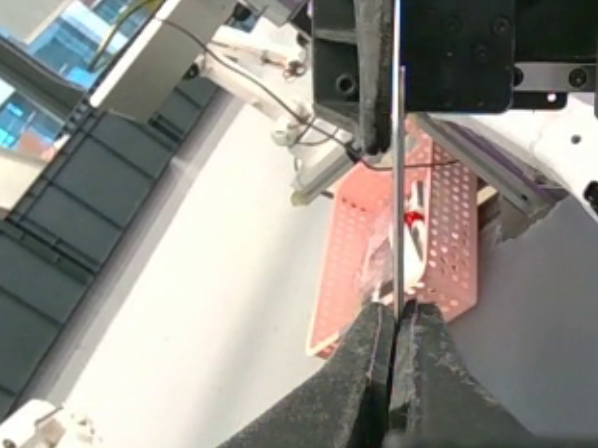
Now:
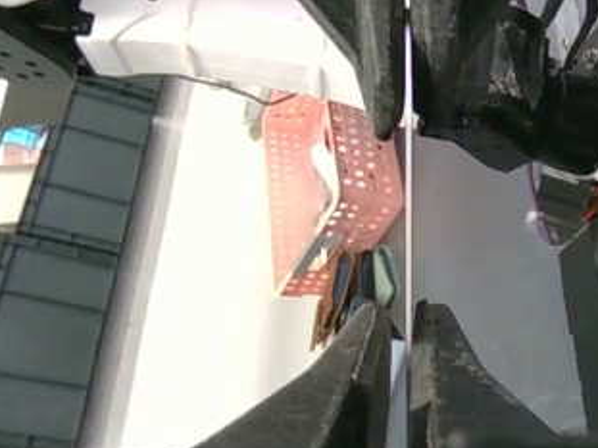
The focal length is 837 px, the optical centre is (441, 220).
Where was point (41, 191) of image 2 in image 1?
[44, 188]
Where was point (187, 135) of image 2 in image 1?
[197, 184]
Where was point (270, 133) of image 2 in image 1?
[340, 201]
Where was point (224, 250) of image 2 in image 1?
[197, 305]
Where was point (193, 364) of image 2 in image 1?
[129, 407]
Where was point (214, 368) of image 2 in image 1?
[148, 418]
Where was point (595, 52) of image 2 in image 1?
out of view
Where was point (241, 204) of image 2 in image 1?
[229, 266]
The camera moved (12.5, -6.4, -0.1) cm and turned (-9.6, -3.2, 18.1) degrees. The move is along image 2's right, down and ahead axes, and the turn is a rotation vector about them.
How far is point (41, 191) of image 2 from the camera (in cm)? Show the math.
In image 1: (44, 188)
Lens distortion: small
Corrected for the turn = (44, 188) rotated by (9.6, 3.2, -18.1) degrees = (84, 167)
Disparity in x = 84 − 41 = 43 px
Pixels from centre = 84 − 441 = -357 px
Depth = (focal length × move right − pixels from centre × move ahead) ÷ disparity = (837 × 12.5 − (-357) × (-0.1)) ÷ 43 = (10462.5 − 35.7) ÷ 43 = 10426.8 ÷ 43 = 242.5 cm
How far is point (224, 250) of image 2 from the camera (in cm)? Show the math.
In image 1: (197, 305)
Lens distortion: small
Corrected for the turn = (197, 305) rotated by (9.6, 3.2, -18.1) degrees = (264, 229)
Disparity in x = 264 − 224 = 40 px
Pixels from centre = 264 − 441 = -177 px
Depth = (focal length × move right − pixels from centre × move ahead) ÷ disparity = (837 × 12.5 − (-177) × (-0.1)) ÷ 40 = (10462.5 − 17.7) ÷ 40 = 10444.8 ÷ 40 = 261.1 cm
